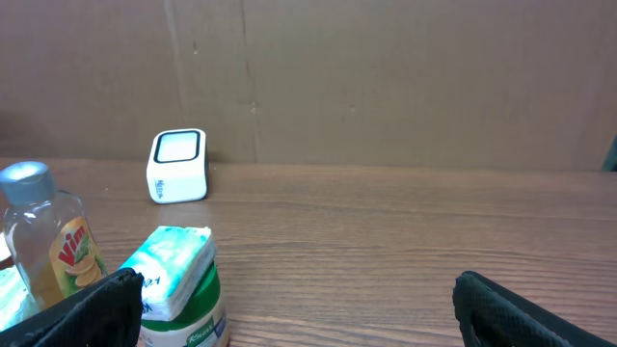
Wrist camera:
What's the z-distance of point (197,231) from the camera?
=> Approximately 9.8 inches.
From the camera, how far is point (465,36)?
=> Approximately 19.9 inches.
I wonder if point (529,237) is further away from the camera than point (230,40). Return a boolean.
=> False
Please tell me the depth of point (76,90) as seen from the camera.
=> Approximately 25.4 inches.
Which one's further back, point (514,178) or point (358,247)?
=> Point (514,178).
